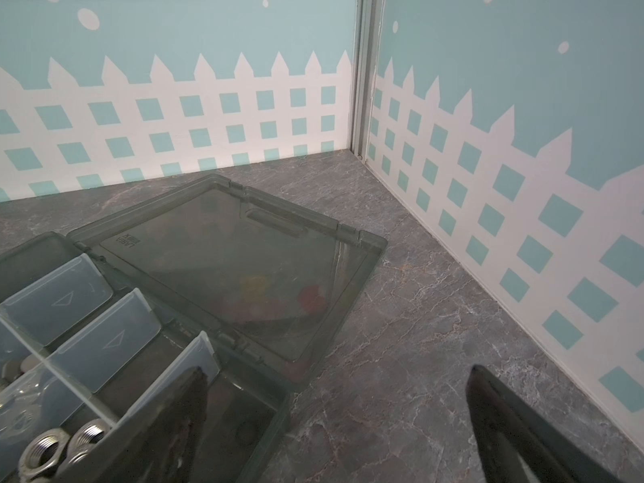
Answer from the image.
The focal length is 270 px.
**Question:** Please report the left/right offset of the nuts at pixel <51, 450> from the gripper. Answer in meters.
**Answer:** left: 0.189

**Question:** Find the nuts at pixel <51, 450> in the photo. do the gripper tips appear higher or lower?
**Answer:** higher

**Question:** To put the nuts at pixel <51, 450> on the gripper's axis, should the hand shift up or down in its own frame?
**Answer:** down

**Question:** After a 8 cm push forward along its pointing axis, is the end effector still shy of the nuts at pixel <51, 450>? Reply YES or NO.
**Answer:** NO

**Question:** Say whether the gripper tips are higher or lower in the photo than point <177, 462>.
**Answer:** higher

